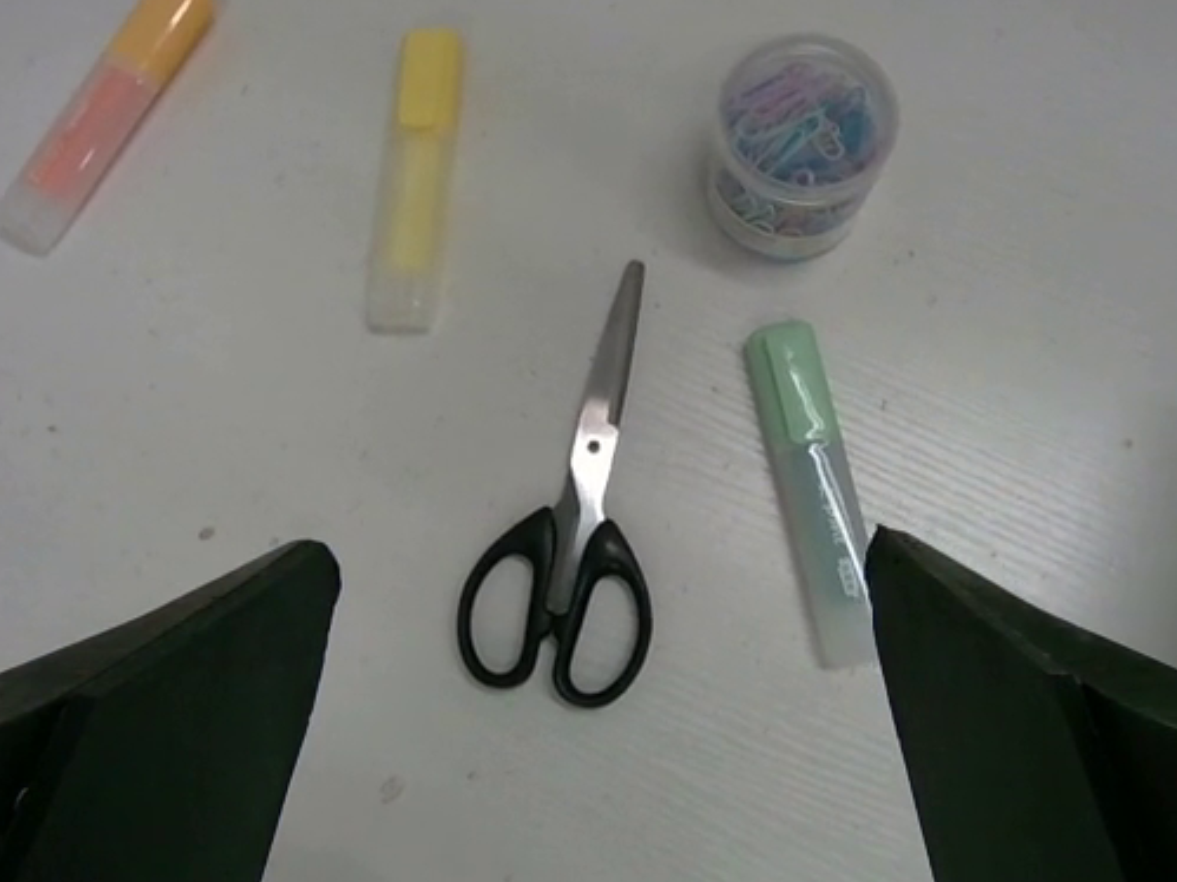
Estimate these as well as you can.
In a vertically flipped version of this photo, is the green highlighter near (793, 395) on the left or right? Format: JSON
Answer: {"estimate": "right"}
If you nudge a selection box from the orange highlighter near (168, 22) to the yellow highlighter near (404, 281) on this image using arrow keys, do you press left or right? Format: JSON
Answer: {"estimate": "right"}
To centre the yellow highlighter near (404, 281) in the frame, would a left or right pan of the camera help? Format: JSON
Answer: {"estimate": "left"}
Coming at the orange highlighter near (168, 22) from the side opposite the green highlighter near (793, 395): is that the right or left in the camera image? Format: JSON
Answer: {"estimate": "left"}
